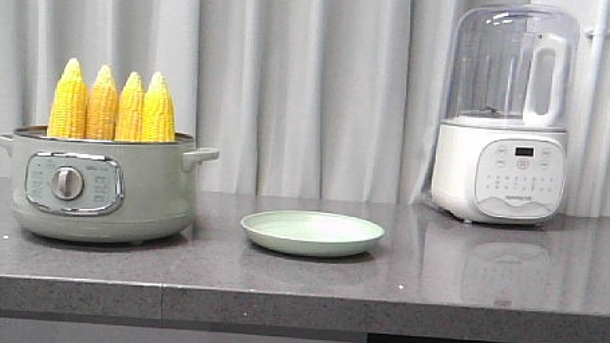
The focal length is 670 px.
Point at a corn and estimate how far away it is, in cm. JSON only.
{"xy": [66, 122], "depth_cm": 92.1}
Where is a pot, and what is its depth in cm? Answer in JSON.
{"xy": [78, 189], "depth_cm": 79.6}
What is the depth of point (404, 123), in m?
1.311
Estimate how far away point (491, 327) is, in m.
0.720
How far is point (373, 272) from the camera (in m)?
0.820
